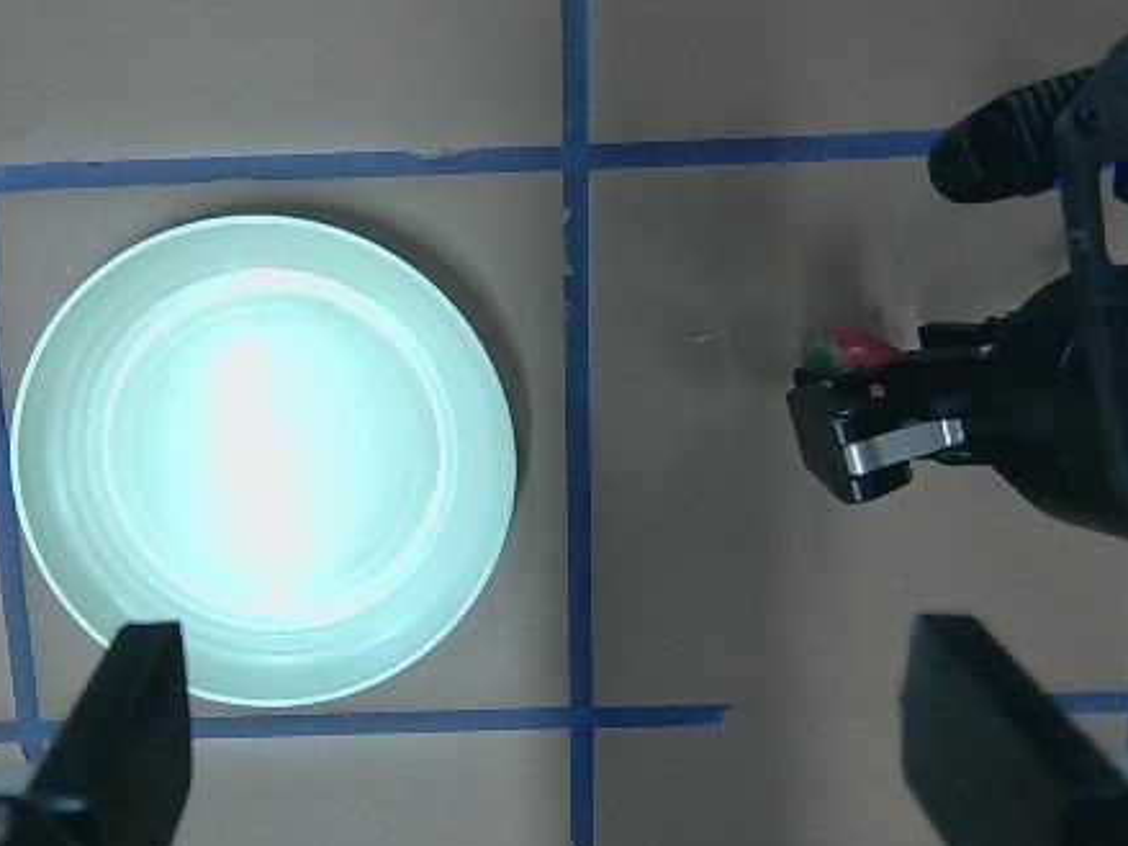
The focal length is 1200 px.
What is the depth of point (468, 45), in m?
0.46
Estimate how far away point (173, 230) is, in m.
0.45
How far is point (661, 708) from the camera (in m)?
0.51
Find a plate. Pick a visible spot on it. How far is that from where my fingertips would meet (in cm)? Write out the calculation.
Where the fingertips would meet: pixel (544, 655), depth ≈ 15.9 cm
Plate: pixel (263, 451), depth ≈ 48.5 cm
Forward = object depth - fingertip depth = 48.5 - 15.9 = 32.6 cm
Right of the fingertips ≈ -9.0 cm
Down from the fingertips ≈ -0.3 cm
Straight-line distance = √(forward² + right² + down²) = √(32.6² + (-9.0)² + (-0.3)²) = 33.8 cm
